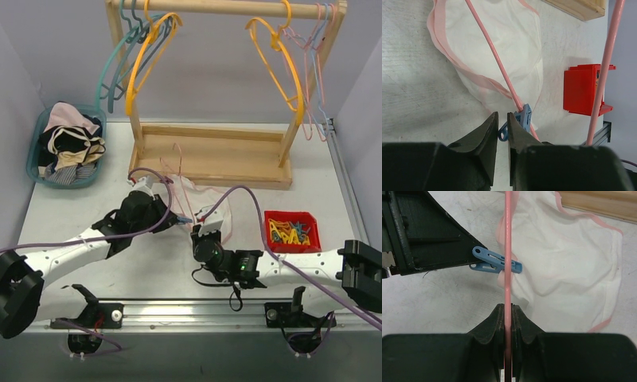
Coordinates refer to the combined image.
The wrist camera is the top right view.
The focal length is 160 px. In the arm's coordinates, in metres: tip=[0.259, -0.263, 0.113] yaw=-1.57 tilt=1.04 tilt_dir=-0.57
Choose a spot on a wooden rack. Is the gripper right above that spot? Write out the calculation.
Wooden rack: at (581, 8)
Spot straight below the gripper: (459, 105)
Offset right in the image ≈ 0.268 m
Offset up in the image ≈ 0.204 m
Image right, in the arm's axes = (cos(yaw), sin(yaw)) = (cos(-1.57), sin(-1.57)) = (0.001, -1.000)
Image up, in the arm's axes = (-sin(yaw), cos(yaw)) = (1.000, 0.001)
Move = offset right · image right + offset up · image up = 0.268 · (0.001, -1.000) + 0.204 · (1.000, 0.001) = (0.204, -0.268) m
Goal = tip + move = (0.259, -0.263) + (0.204, -0.268) = (0.463, -0.531) m
Distance to move = √(0.204² + (-0.268)²) = 0.337 m
Lined up (within 0.02 m)? 0.337 ≥ 0.02, so no
